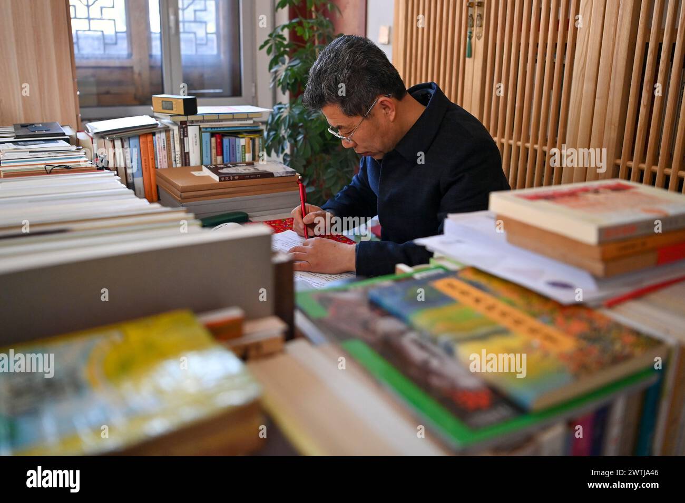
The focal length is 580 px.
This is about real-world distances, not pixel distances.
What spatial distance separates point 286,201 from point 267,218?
0.12 meters

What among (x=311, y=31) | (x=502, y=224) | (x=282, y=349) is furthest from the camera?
(x=311, y=31)

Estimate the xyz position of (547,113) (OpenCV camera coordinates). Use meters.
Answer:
(0.90, -0.61, 2.57)

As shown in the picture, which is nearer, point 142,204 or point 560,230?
point 560,230

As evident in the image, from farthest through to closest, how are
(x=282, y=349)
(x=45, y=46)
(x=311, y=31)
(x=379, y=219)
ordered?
(x=311, y=31) > (x=45, y=46) > (x=379, y=219) > (x=282, y=349)

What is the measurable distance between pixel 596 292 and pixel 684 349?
134mm

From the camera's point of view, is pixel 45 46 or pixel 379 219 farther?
pixel 45 46

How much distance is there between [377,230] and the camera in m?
2.46

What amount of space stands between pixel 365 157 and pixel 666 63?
3.63ft

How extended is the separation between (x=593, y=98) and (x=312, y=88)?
1181mm

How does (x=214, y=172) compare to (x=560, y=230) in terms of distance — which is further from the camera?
(x=214, y=172)

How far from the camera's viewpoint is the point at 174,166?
2.44 metres

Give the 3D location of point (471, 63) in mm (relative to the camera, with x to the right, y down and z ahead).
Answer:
(646, -942, 2916)

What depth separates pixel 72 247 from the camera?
762mm

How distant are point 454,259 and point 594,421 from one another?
0.37m

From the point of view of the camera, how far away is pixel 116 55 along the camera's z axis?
421 centimetres

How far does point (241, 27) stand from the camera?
4.55 metres

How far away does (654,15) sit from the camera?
6.64ft

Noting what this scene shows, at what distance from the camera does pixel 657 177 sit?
2.09 meters

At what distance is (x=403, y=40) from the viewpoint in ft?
11.1

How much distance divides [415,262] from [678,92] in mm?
1157

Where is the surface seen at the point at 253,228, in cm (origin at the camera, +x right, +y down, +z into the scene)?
(-13, -3, 82)

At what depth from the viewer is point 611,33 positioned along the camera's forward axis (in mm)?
2174
